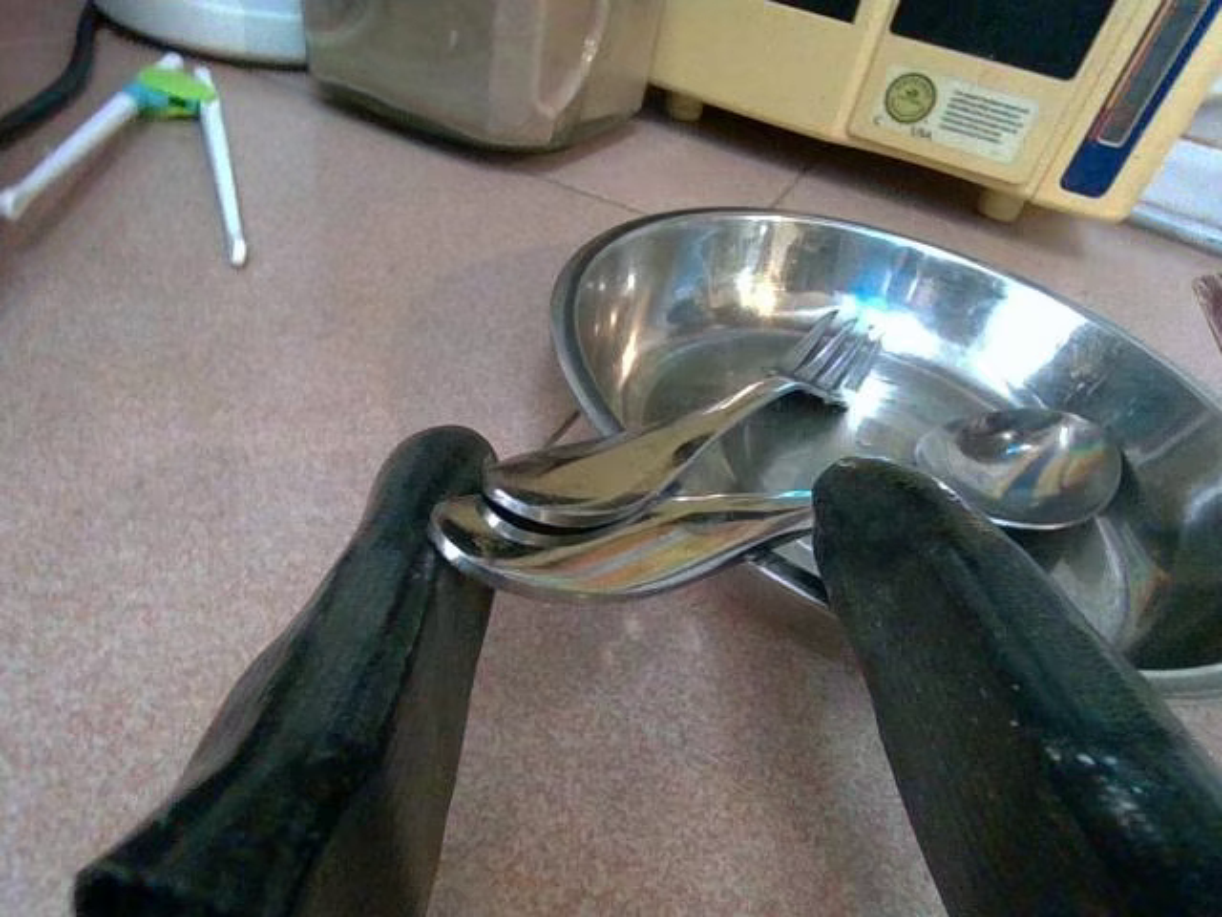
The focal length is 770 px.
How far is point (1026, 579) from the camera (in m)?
0.069
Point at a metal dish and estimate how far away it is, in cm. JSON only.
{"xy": [676, 306], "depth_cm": 20.3}
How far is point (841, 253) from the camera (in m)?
0.217
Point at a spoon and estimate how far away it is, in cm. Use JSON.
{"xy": [1033, 467], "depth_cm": 17.8}
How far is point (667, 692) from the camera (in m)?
0.128
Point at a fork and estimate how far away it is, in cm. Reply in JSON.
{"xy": [579, 486], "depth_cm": 10.7}
